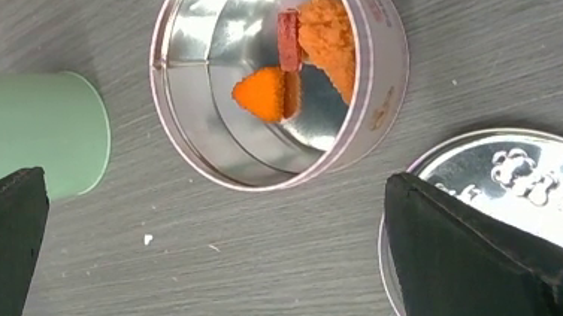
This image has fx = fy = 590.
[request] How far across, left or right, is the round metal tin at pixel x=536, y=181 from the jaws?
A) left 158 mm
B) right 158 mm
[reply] B
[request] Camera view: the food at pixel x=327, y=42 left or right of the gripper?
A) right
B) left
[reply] A
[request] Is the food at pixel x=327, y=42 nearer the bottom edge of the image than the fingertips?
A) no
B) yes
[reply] A
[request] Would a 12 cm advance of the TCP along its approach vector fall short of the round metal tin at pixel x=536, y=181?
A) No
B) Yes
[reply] A
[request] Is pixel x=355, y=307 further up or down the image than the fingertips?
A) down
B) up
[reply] A
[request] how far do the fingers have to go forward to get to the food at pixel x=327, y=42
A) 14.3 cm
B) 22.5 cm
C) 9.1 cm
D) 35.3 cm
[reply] A
